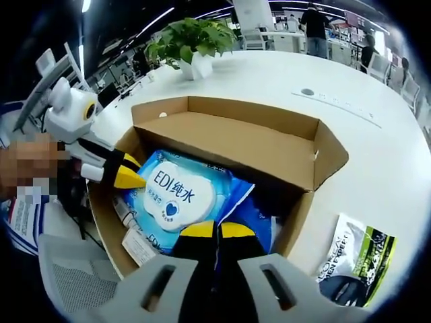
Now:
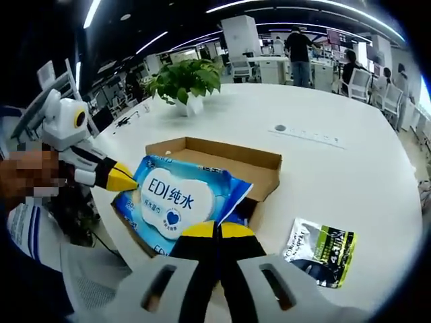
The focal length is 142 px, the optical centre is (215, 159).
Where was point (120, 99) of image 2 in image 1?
[128, 76]
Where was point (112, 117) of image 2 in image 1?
[118, 93]
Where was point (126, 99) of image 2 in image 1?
[135, 76]
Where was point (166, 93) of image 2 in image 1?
[168, 55]
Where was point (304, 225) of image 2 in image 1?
[349, 225]
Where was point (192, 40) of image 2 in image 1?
[201, 16]
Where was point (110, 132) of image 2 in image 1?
[112, 106]
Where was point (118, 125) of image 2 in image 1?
[120, 98]
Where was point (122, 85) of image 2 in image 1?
[129, 63]
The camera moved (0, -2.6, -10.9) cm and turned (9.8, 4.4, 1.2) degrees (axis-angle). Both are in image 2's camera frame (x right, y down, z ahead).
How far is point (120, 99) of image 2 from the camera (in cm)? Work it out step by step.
Match in image 1: (128, 76)
Lens distortion: too large to triangulate
Depth by eye ≈ 466.1 cm
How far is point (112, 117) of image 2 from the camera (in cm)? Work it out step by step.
Match in image 1: (118, 93)
Lens distortion: too large to triangulate
Depth by eye ≈ 216.6 cm
